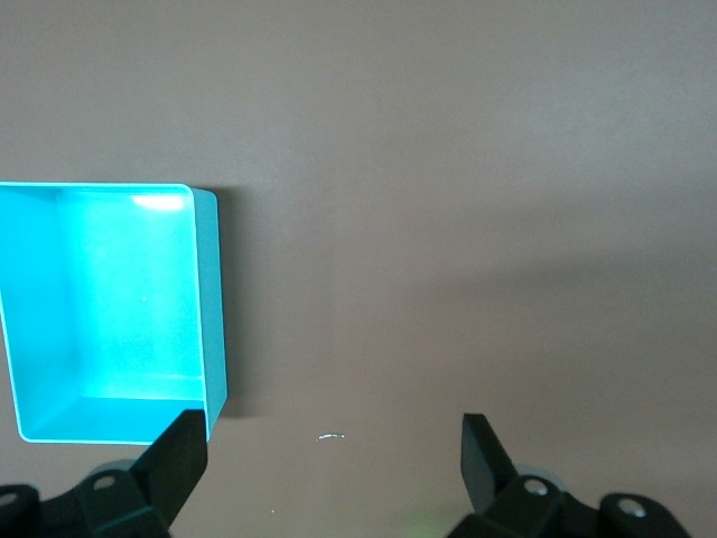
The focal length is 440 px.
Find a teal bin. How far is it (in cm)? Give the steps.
Pixel: (113, 327)
Endpoints: (113, 184), (113, 443)
Apparent size = 443 - 184 = 259 px
Actual size ≈ 33.4 cm
Depth = focal length × actual size / apparent size = 440 × 33.4 / 259 = 56.7 cm
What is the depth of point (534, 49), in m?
0.528
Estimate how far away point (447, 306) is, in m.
0.597
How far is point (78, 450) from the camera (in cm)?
65.5
